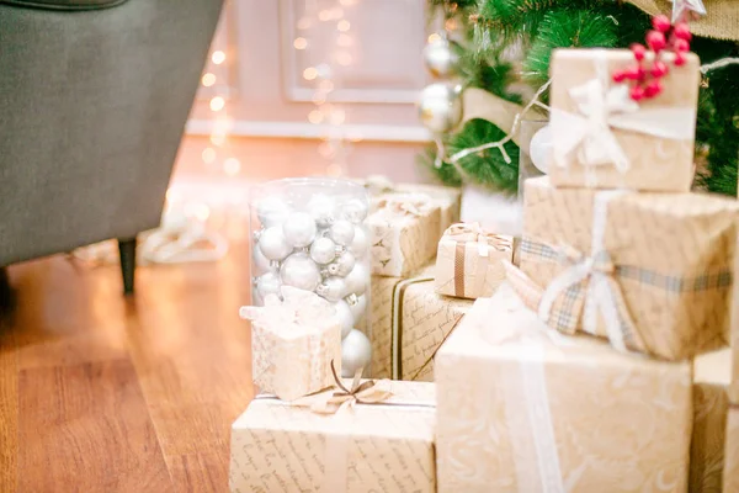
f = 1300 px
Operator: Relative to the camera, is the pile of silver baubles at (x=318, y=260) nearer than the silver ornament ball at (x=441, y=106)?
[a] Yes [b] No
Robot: [a]
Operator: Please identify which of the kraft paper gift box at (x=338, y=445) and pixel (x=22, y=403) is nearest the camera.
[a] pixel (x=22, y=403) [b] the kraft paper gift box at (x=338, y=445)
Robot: [b]
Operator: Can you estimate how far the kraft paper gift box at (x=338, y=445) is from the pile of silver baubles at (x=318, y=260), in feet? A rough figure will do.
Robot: 1 foot
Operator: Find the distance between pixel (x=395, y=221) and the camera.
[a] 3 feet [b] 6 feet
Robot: [b]
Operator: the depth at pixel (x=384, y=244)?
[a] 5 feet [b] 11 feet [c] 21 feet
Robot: [a]
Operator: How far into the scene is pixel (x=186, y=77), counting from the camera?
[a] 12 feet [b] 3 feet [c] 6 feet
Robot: [c]
